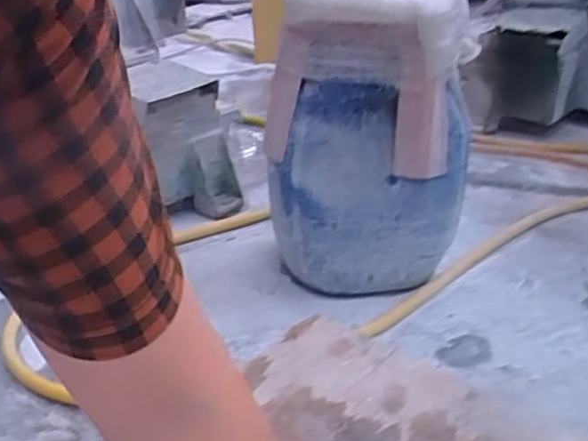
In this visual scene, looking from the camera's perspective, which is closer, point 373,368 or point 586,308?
point 373,368

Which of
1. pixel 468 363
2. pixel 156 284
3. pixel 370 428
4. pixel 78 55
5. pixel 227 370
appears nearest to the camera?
pixel 78 55

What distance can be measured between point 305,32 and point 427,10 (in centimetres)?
22.5

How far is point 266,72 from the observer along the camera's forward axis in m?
2.671

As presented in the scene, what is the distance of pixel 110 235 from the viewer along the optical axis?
246 millimetres

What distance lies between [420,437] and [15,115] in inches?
28.92

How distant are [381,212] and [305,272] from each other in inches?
10.01

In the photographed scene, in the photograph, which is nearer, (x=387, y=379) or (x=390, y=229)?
(x=387, y=379)

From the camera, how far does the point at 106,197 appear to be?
0.241 meters

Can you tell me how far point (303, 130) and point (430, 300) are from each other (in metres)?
0.506

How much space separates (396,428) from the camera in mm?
855

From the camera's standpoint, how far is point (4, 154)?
0.213 meters

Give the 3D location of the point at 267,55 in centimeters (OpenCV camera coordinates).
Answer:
(-10.7, -61.7, 260.6)

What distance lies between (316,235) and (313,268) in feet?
0.533

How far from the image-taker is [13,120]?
0.688 ft

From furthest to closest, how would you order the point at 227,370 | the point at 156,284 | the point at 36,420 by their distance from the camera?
the point at 36,420, the point at 227,370, the point at 156,284

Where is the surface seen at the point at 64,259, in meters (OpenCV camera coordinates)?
(-0.082, 0.014, 0.236)

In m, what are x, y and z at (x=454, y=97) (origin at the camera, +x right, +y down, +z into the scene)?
(0.311, -0.241, 1.401)

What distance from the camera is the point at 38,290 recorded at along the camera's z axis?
242 millimetres

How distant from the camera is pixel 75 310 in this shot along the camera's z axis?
250 millimetres

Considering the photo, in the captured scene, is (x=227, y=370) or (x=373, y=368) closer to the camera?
(x=227, y=370)

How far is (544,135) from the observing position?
2.293 m

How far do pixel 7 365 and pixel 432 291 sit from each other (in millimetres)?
966
